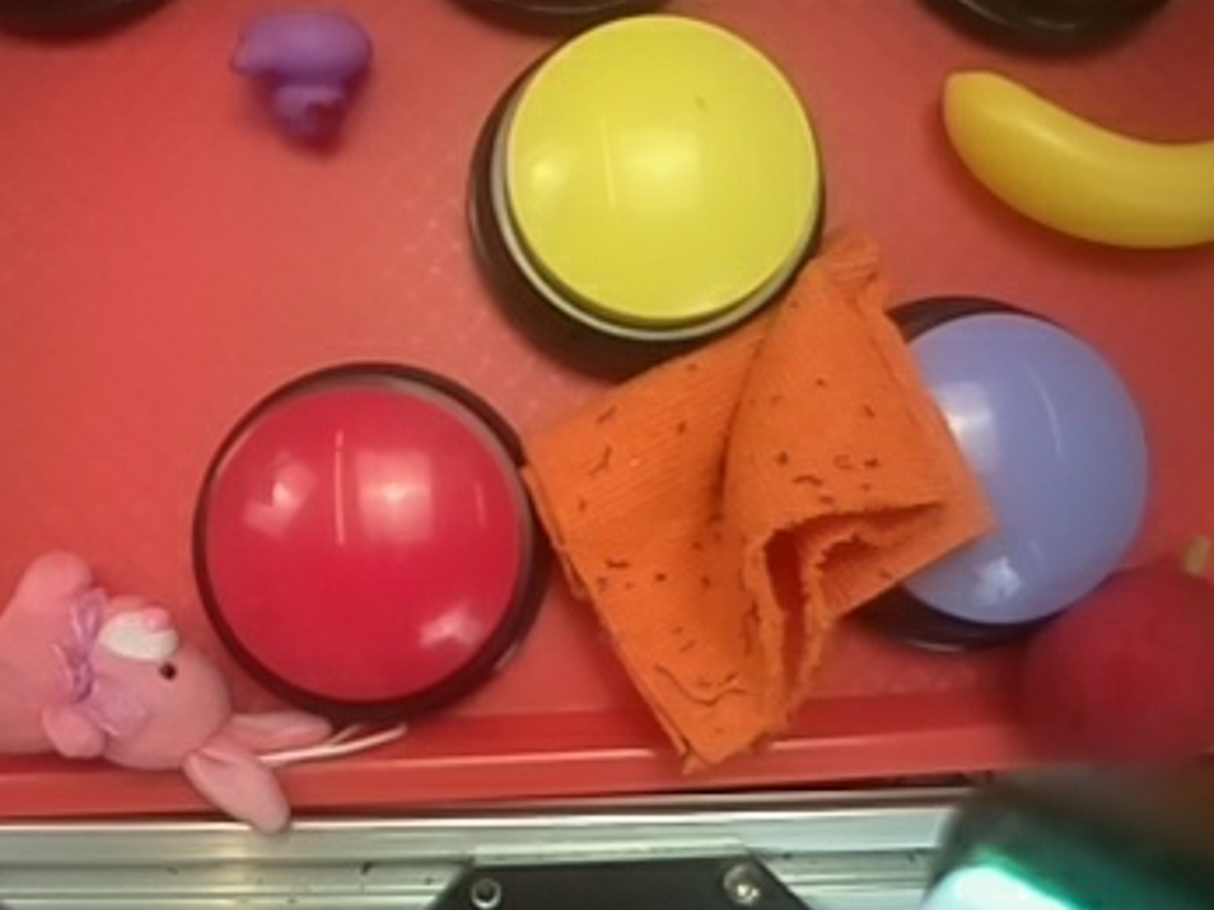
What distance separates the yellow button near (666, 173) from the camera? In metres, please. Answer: I'd estimate 0.261 metres.
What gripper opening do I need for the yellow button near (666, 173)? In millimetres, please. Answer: Around 81 millimetres across.
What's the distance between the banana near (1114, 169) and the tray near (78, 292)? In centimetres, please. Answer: Looks like 26.1 centimetres.
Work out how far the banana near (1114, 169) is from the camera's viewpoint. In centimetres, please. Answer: About 27.6 centimetres from the camera.
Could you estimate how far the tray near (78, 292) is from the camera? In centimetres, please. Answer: The camera is 29.3 centimetres from the tray near (78, 292).
